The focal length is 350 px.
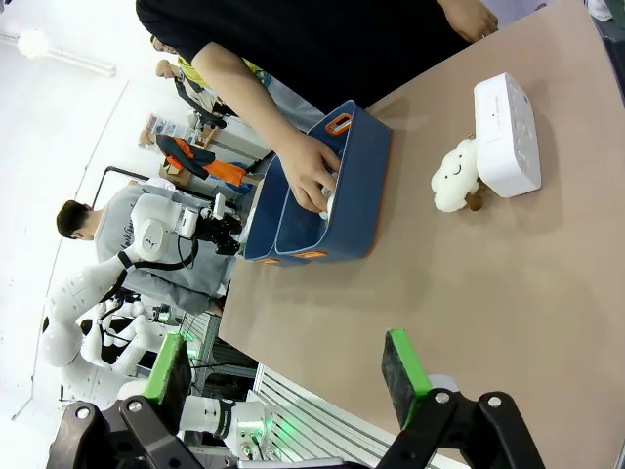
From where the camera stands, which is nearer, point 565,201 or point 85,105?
point 565,201

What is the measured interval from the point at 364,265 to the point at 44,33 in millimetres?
5050

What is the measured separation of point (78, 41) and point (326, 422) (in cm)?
485.8

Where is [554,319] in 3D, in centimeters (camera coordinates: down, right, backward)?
(7.5, 23.0, -27.7)

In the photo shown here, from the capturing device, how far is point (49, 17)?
272.5 cm

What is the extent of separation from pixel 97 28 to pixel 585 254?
463.7 centimetres

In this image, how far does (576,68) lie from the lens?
0.988 ft

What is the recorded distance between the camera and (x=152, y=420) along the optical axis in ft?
0.28

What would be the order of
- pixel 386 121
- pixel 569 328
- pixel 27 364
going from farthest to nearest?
pixel 27 364
pixel 386 121
pixel 569 328

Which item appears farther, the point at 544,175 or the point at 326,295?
the point at 326,295

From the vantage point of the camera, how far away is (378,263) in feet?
1.81

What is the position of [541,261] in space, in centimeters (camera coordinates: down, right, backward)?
(2.1, 23.2, -30.9)

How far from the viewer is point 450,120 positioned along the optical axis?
19.29 inches

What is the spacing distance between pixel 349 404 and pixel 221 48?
2.385 ft

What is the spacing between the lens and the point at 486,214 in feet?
1.28

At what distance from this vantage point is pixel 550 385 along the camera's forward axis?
257mm

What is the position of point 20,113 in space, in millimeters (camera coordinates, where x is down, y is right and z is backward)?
(-1697, -3896, -3337)

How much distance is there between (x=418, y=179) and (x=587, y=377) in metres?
0.38

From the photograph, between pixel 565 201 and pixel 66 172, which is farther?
pixel 66 172

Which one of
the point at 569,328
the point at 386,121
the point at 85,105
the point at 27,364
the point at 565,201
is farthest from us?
the point at 85,105

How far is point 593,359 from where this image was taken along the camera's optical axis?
22.8 cm

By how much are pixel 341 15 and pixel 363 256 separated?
1.536ft

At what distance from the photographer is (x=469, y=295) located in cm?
38.1
